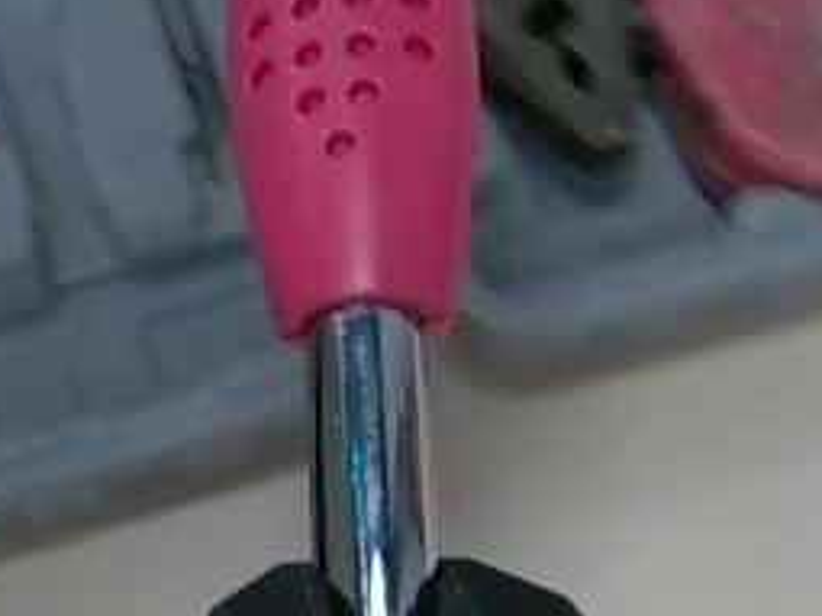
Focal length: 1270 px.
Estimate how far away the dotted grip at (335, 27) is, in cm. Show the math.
Physical size ≈ 2.1 cm
Edges: (233, 27), (472, 27)
Size in pixels = 472 - 233 = 239 px
Distance from the camera = focal length * physical size / size in pixels = 1270 * 2.1 / 239 = 11.2 cm
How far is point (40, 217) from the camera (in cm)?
22.0
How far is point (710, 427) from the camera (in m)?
0.206
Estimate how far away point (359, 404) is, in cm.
9.8
